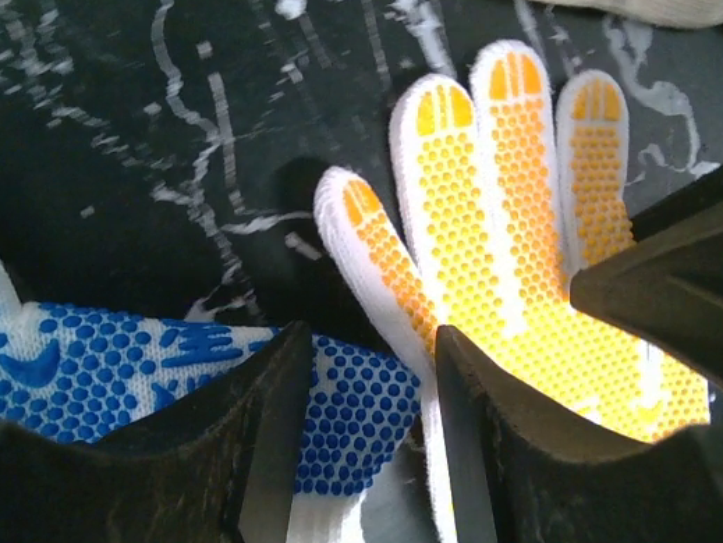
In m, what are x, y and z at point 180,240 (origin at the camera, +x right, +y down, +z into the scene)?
(-0.047, -0.008, 0.142)

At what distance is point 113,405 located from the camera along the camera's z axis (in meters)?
0.12

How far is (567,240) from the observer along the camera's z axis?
18.0 cm

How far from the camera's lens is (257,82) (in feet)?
0.47

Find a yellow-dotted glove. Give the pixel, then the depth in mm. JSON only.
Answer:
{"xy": [524, 235], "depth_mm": 176}

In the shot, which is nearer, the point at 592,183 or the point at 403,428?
the point at 403,428

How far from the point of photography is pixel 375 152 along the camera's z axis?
6.23 inches

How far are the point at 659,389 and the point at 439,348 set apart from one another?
0.355 ft

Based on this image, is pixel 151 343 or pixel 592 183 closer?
pixel 151 343

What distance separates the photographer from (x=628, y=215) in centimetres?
19.6

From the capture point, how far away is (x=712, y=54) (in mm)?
201

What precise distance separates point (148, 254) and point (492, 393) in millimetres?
93

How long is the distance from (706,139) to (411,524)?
7.05 inches

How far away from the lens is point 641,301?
15.3 centimetres

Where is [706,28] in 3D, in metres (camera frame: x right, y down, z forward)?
(0.130, -0.091, 0.199)

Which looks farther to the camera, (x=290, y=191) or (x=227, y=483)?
(x=290, y=191)

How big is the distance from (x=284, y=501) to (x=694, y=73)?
205 mm

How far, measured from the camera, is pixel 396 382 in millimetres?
149
